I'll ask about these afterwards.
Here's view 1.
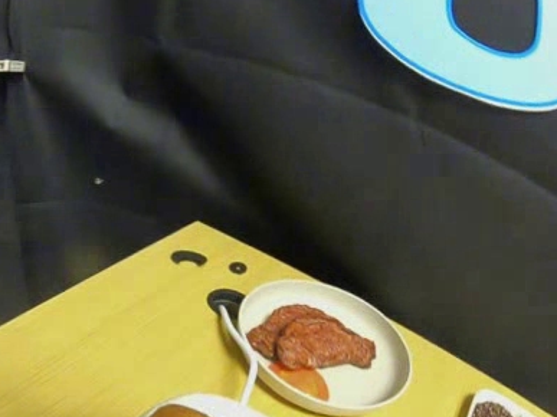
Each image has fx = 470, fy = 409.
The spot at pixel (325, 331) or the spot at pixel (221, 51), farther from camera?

the spot at pixel (221, 51)

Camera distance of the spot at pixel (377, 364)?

approx. 51.6 centimetres

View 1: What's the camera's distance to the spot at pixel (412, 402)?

approx. 48.9 centimetres

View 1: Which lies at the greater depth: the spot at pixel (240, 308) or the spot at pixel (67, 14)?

the spot at pixel (67, 14)

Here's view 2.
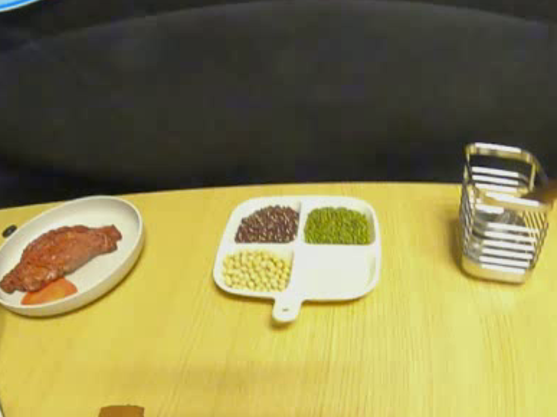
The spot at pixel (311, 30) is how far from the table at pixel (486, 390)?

approx. 46.3 centimetres

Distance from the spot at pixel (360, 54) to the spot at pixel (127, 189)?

approx. 41.4 centimetres

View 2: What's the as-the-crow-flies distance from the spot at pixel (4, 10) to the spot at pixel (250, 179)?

approx. 43.7 centimetres

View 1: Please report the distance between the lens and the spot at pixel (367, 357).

approx. 51.1 centimetres

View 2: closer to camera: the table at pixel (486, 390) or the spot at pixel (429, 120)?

the table at pixel (486, 390)

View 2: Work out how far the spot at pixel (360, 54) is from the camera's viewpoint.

approx. 55.2 centimetres

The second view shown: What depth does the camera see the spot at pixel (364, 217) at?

approx. 52.9 centimetres

